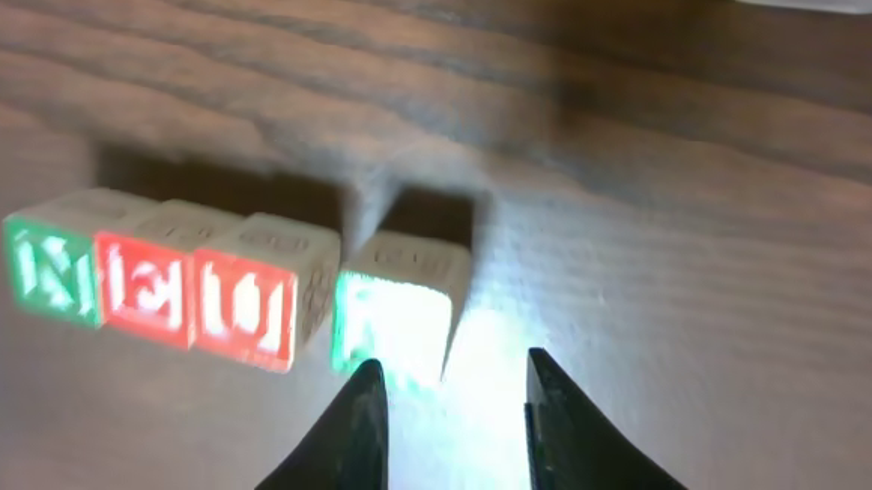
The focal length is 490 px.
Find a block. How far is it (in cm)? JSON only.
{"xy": [268, 265], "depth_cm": 12.5}
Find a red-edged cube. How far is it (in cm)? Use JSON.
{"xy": [143, 248], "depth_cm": 13.1}
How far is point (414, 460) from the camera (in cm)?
17.5
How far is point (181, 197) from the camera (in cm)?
15.9
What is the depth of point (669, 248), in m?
0.13
